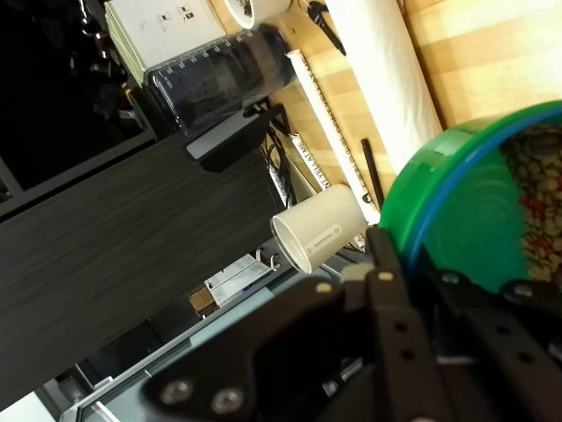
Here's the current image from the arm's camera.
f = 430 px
**Question:** What's the distance to the surface at 86,377 from the camera position?
**Answer:** The surface at 86,377 sits about 149.8 in away.

**Question:** What distance is the surface at 211,319 from the camera at?
**Answer:** Roughly 121.4 in from the viewpoint.

**Question:** What is the depth value of the tilted green bowl located at 475,217?
**Answer:** 7.3 in from the camera.

**Question:** Estimate the true distance between the tilted green bowl located at 475,217 and the surface at 557,267.
**Answer:** It comes to 1.6 in.

**Question:** Farther one, the surface at 557,267 or the surface at 143,122?
**Answer:** The surface at 143,122, it's more distant.

